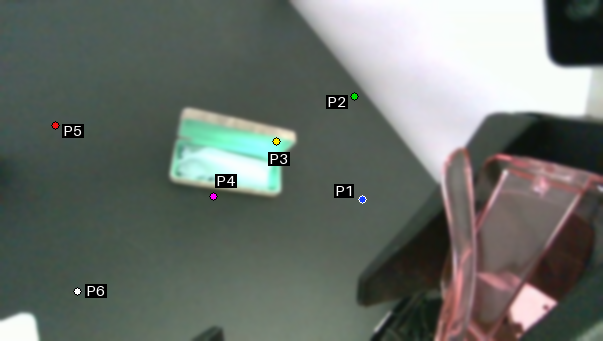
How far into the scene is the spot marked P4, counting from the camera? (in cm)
The photo places the spot marked P4 at a depth of 44.6 centimeters.

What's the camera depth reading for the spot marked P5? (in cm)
Measured from the camera, the spot marked P5 is 39.7 centimeters away.

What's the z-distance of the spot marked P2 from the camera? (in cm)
The spot marked P2 is at a depth of 69.5 centimeters.

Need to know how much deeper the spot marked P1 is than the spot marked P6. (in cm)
Depth-wise, the spot marked P1 exceeds the spot marked P6 by 23.5 centimeters.

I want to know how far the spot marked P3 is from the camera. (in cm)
The range from the camera to the spot marked P3 is 44.8 centimeters.

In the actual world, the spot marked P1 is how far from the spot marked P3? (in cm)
Taking depth into account, the spot marked P1 and the spot marked P3 are 21.0 centimeters apart.

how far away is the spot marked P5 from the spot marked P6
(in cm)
The spot marked P6 and the spot marked P5 sit about 21.6 centimeters from each other.

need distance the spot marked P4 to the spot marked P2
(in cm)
Between the spot marked P4 and the spot marked P2, the distance is 40.5 centimeters.

